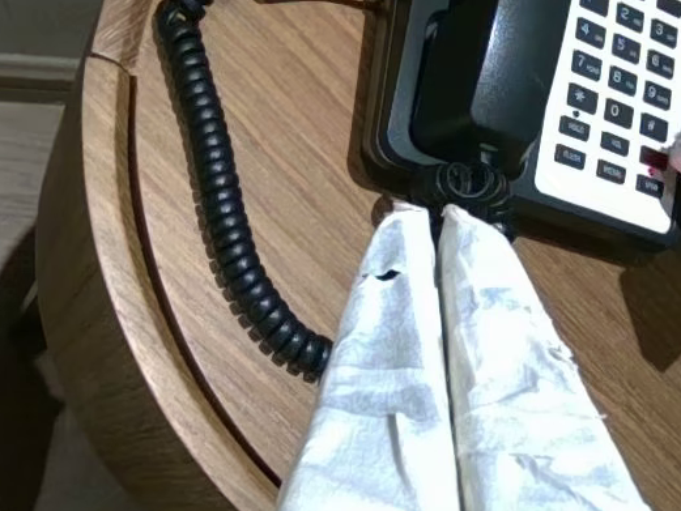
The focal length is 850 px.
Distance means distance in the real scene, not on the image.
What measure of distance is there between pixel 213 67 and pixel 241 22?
0.024 meters

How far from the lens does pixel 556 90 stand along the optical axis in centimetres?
35.4

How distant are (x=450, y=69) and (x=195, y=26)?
9.6cm

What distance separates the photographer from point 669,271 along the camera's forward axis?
1.328 ft

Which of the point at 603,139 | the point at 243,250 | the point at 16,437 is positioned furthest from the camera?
the point at 16,437

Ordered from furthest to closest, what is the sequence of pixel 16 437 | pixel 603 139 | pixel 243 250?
pixel 16 437 → pixel 603 139 → pixel 243 250

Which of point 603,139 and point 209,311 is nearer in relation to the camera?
point 209,311

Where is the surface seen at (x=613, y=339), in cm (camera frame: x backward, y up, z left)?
(-38.1, -3.8, -12.3)

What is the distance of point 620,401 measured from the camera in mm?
376

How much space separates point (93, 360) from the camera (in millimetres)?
305

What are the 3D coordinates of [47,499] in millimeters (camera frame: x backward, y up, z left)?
(-856, -246, 294)

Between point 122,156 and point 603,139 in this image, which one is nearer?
point 122,156

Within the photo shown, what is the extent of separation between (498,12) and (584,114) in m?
0.075

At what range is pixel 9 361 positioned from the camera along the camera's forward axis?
864 millimetres

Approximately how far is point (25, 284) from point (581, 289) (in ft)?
2.185

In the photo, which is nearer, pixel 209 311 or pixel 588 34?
pixel 209 311

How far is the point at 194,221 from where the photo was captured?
309mm

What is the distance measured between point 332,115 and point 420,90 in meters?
0.041

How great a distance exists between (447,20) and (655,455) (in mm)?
212

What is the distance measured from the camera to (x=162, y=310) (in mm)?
297

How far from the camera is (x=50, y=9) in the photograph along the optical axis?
754mm

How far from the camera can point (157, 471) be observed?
0.304 metres

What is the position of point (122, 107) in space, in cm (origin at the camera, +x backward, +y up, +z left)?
(-30.8, 5.3, 7.8)
